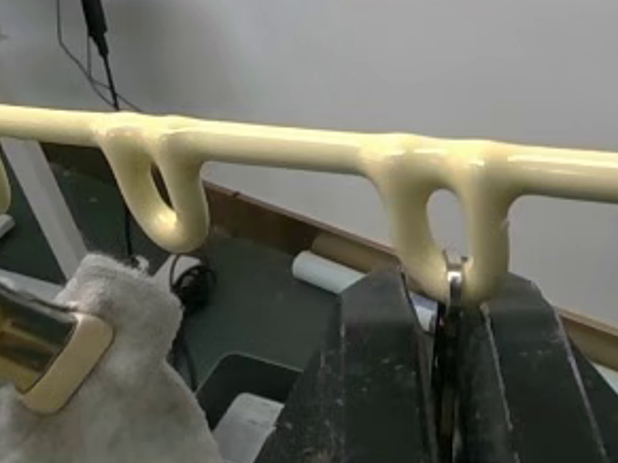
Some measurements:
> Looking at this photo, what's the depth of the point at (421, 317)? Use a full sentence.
The distance between the lens and the point at (421, 317) is 9.2 cm.
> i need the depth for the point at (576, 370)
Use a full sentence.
Measured from the camera, the point at (576, 370) is 7.4 cm away.
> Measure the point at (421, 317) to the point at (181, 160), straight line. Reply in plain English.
Straight-line distance, the point at (421, 317) to the point at (181, 160): 3.4 cm.
